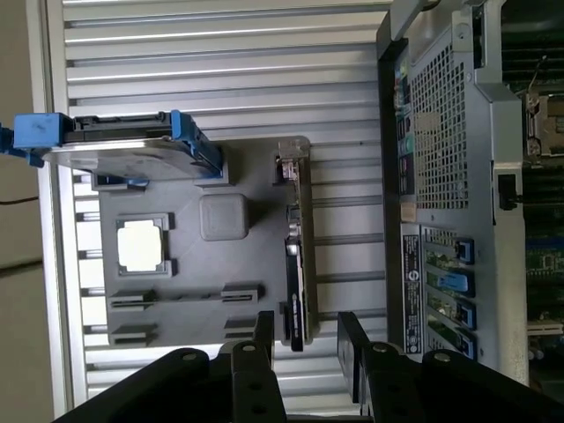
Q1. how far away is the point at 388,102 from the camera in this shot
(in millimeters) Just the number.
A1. 335

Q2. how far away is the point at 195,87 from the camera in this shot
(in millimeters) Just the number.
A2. 358

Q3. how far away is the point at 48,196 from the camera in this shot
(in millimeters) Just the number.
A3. 359

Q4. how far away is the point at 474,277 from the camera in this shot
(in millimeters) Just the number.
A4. 211

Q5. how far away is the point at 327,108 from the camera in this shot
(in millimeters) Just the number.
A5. 358

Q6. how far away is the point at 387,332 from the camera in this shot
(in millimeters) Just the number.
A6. 347

